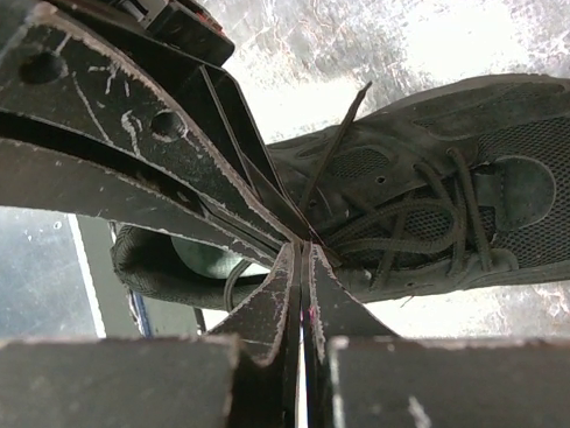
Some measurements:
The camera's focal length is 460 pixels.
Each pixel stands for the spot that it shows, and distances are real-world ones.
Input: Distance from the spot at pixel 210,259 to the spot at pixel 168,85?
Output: about 6.0 inches
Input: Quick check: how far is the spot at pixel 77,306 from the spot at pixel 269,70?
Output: about 11.8 inches
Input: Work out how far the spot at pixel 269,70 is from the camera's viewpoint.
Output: about 12.1 inches
